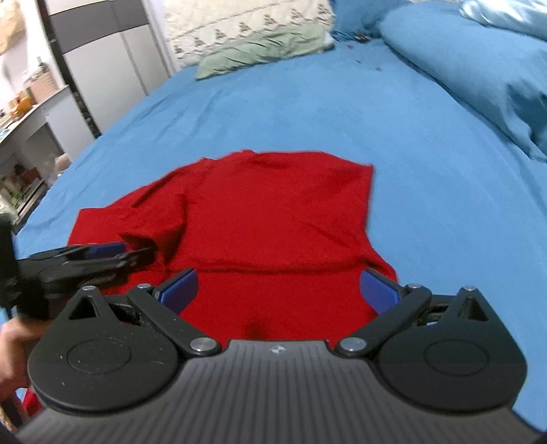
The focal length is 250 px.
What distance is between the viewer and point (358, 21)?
0.89 metres

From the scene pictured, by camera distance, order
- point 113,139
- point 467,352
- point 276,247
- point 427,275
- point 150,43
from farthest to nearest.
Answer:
point 150,43
point 113,139
point 276,247
point 427,275
point 467,352

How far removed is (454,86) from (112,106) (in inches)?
57.25

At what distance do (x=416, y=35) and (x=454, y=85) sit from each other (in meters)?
0.27

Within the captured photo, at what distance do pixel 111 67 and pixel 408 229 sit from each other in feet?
4.97

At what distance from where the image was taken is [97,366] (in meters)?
0.04

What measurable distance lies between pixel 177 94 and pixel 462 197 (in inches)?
42.59

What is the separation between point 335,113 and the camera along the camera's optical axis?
0.48 m

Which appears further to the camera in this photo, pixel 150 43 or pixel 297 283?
pixel 150 43

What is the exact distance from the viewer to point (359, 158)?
34.9 cm

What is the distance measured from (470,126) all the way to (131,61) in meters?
1.63

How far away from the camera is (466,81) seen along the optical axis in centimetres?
32.2

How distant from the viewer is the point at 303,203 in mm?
292

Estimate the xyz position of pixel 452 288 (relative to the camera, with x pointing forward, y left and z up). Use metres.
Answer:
(0.180, -0.154, -0.064)

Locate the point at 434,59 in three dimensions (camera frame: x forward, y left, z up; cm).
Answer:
(41.9, -35.9, 35.9)

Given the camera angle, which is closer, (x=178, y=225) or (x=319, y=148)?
(x=178, y=225)

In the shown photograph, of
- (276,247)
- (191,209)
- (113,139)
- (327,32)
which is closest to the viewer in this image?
(276,247)

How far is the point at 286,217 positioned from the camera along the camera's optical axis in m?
0.28

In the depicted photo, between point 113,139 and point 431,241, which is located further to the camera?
point 113,139

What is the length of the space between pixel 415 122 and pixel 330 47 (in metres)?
0.82

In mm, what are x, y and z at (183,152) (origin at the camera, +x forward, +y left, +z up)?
(497, 201, 134)

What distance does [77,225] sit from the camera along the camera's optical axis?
14.98 inches

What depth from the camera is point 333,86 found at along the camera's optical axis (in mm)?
611
